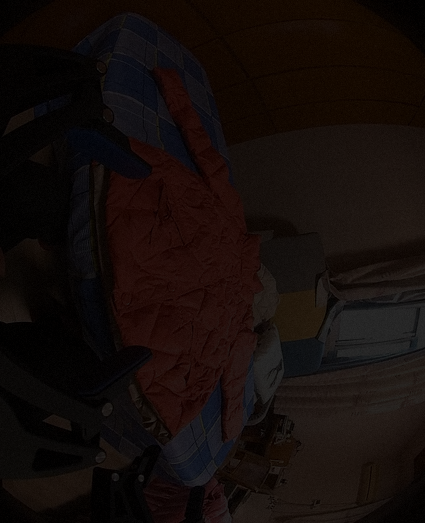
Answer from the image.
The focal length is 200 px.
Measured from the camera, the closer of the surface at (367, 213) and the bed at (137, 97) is the bed at (137, 97).
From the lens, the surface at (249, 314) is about 66.3 cm away.
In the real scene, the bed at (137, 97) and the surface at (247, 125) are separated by 133.1 cm, point to point.
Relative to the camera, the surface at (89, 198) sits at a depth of 26.6 cm.
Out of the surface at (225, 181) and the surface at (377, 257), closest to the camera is the surface at (225, 181).
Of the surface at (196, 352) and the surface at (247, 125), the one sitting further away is the surface at (247, 125).
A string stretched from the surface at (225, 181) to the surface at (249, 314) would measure 44.2 cm.
